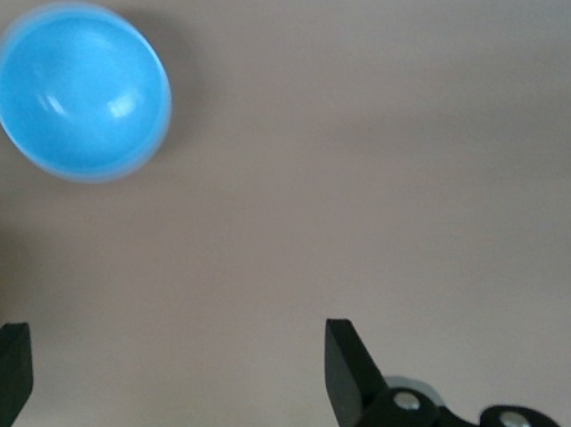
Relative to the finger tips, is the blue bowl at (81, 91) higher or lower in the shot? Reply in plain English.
In the shot, the blue bowl at (81, 91) appears higher than the finger tips.
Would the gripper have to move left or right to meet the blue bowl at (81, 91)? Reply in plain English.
Relative to the gripper, the blue bowl is on the left.
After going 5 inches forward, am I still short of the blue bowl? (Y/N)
Y
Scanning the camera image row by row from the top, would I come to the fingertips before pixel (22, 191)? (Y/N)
N.
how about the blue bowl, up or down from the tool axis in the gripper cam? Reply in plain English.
In this camera frame, the fingers aim at the blue bowl once they move up.
